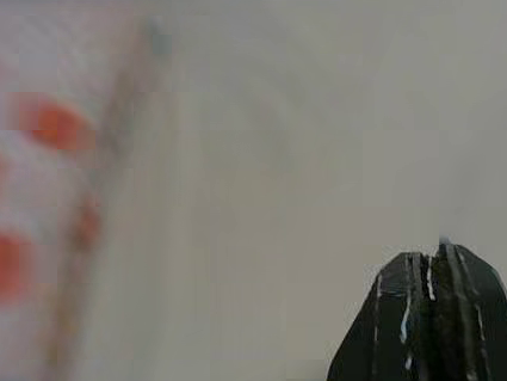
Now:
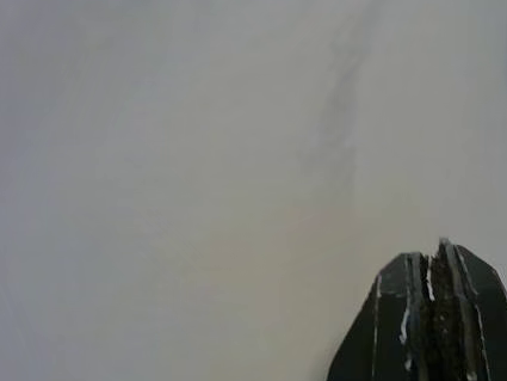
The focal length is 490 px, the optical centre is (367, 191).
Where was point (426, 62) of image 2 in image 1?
[498, 240]
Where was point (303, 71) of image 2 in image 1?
[410, 240]
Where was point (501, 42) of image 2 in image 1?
out of view
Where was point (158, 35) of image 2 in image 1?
[297, 194]
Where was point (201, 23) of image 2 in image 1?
[328, 185]
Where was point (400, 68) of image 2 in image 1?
[480, 244]
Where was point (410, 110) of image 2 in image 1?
hidden
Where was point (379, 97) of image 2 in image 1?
hidden
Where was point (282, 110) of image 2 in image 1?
hidden
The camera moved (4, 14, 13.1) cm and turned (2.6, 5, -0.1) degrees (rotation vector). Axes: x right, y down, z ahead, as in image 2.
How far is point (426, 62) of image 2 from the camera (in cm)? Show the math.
Same point in image 1: (498, 240)
Lens distortion: small
Without the rotation = (498, 240) rotated by (-2.6, -5, 0.1) degrees = (454, 262)
Disparity in y = 262 − 62 = 200 px
Pixels from centre = 262 − 191 = 71 px
Depth = (focal length × move down − pixels from centre × move ahead) / disparity = (490 × 14 − 71 × 13.1) / 200 = (6860 − 930.1) / 200 = 5929.9 / 200 = 29.6 cm
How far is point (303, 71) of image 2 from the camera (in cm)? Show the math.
Same point in image 1: (410, 240)
Lens distortion: small
Without the rotation = (410, 240) rotated by (-2.6, -5, 0.1) degrees = (367, 262)
Disparity in y = 262 − 71 = 191 px
Pixels from centre = 262 − 191 = 71 px
Depth = (focal length × move down − pixels from centre × move ahead) / disparity = (490 × 14 − 71 × 13.1) / 191 = (6860 − 930.1) / 191 = 5929.9 / 191 = 31.0 cm
